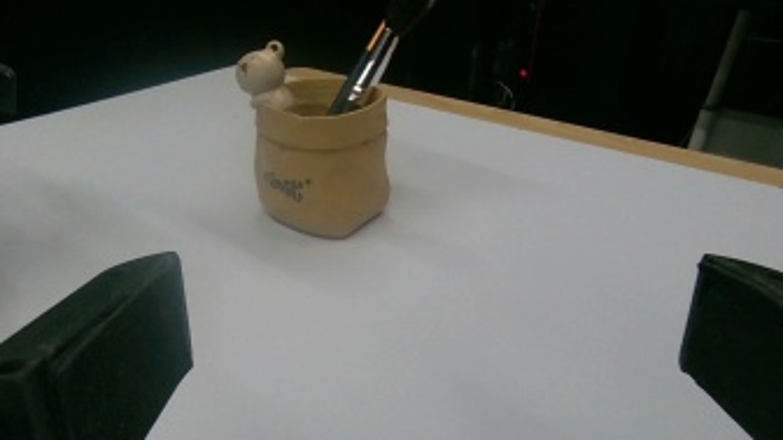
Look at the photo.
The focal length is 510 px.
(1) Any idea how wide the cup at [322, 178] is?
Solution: approximately 8 cm
